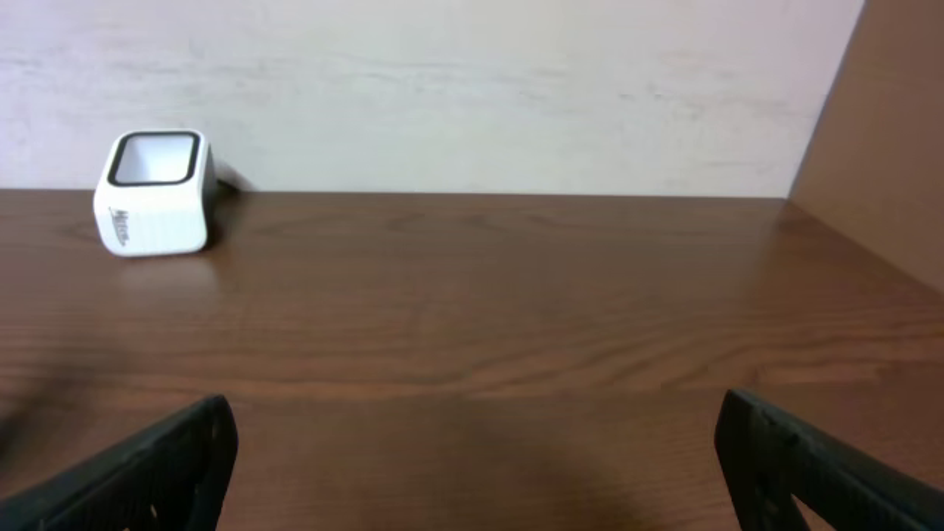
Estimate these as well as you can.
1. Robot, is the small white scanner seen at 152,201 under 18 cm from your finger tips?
No.
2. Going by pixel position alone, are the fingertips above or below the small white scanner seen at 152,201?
Below.
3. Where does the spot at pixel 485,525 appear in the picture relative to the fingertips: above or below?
Below.
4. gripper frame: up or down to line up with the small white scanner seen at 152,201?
Down.
